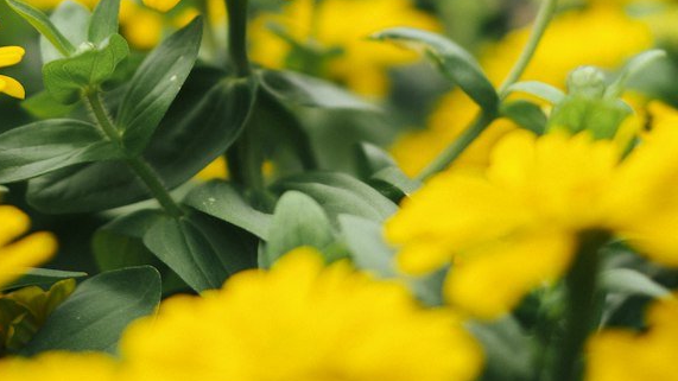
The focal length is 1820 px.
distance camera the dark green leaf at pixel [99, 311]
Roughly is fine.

About 33 cm.

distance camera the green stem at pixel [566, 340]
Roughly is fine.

About 29 cm.

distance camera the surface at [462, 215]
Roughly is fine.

About 27 cm.

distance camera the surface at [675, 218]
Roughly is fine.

About 27 cm.

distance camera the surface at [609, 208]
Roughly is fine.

About 27 cm.

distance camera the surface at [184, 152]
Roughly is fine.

About 37 cm.

